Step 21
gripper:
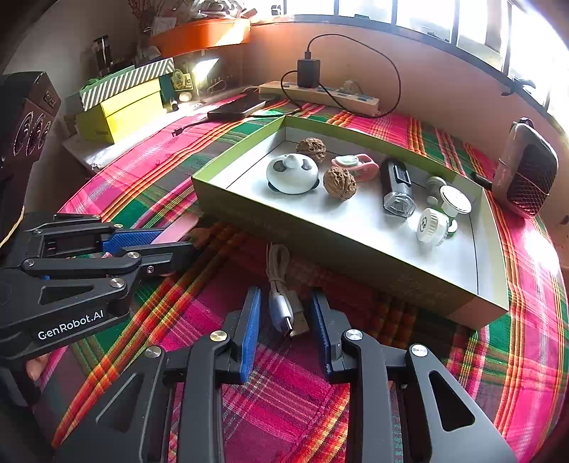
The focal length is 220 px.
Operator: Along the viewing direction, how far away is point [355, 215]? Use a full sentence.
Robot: Point [355, 215] is at a depth of 16.9 cm.
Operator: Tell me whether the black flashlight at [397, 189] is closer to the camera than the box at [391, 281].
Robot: No.
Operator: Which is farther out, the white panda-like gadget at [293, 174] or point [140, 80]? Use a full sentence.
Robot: Comparing the white panda-like gadget at [293, 174] with point [140, 80], the object at greater depth is point [140, 80].
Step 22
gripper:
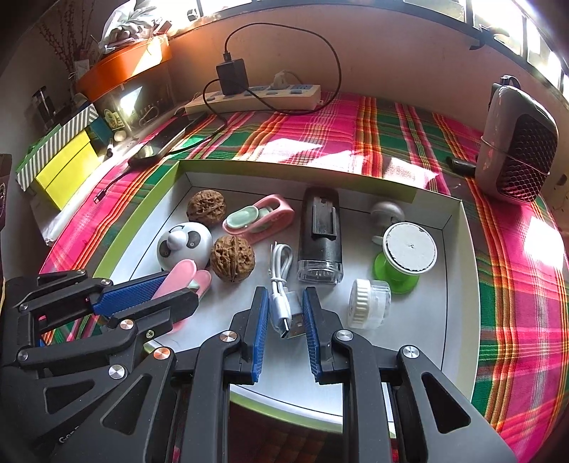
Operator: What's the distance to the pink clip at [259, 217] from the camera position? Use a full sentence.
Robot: Relative to the camera, the pink clip at [259, 217] sits at a depth of 14.4 cm.
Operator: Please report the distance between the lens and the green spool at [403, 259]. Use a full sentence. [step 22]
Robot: The distance between the lens and the green spool at [403, 259] is 10.2 cm.
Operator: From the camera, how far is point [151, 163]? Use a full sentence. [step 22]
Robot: The scene depth at point [151, 163] is 25.7 cm.
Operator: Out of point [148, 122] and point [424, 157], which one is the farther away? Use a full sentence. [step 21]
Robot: Given point [148, 122] and point [424, 157], the farther one from the lens is point [148, 122].
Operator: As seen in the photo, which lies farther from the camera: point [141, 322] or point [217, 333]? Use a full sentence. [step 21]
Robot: Checking point [141, 322] against point [217, 333], the farther from the camera turns out to be point [141, 322].
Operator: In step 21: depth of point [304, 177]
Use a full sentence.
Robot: The scene depth at point [304, 177] is 17.7 cm.
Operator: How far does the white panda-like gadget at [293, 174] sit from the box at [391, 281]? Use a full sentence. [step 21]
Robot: Between the box at [391, 281] and the white panda-like gadget at [293, 174], the distance is 11.4 cm.
